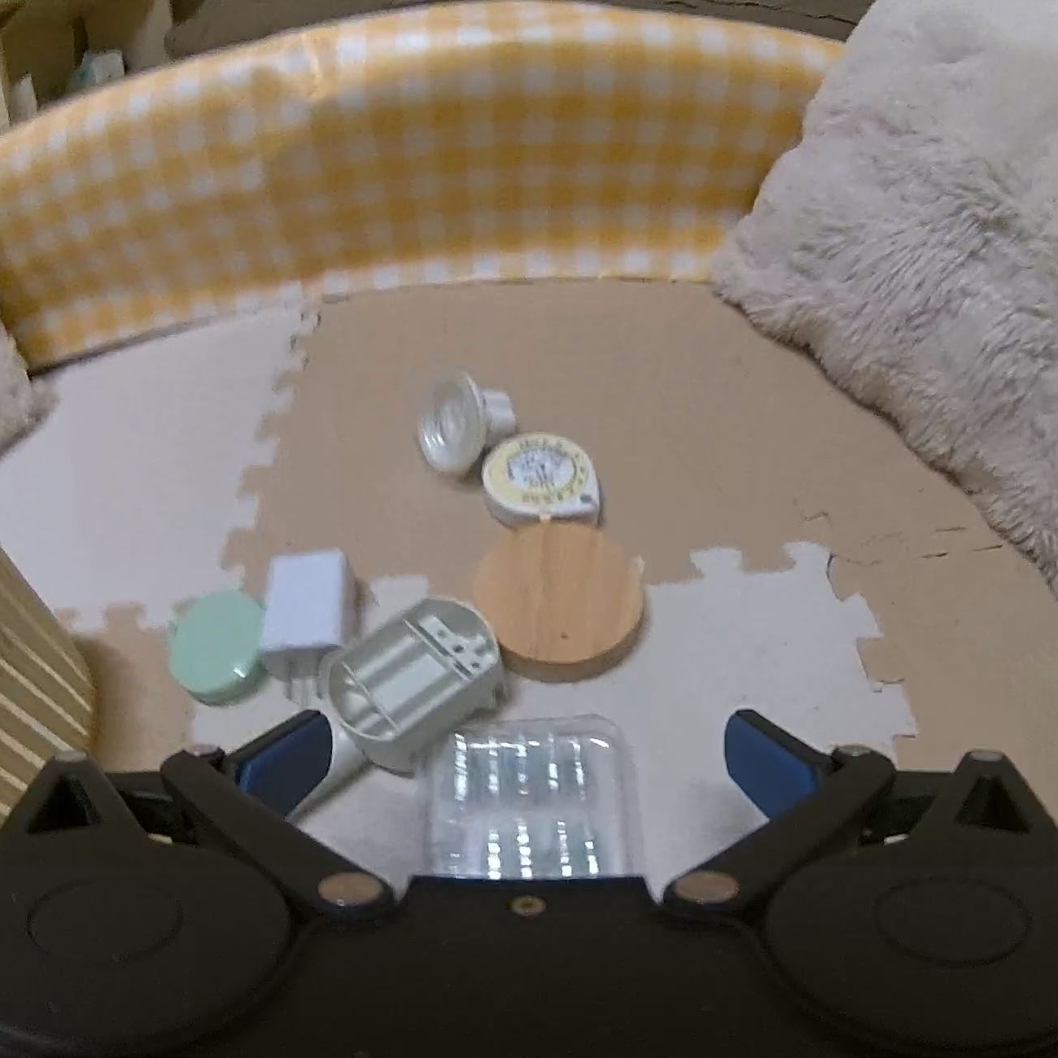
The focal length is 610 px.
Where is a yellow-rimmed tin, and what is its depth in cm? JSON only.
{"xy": [540, 476], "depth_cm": 27.7}
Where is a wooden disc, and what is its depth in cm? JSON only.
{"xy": [560, 606], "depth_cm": 23.2}
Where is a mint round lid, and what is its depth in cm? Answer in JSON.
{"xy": [215, 647], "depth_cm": 22.7}
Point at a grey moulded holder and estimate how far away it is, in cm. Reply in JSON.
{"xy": [414, 671], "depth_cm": 21.4}
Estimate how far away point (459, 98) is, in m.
0.300
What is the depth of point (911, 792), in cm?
7.4
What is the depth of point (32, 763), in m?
0.157
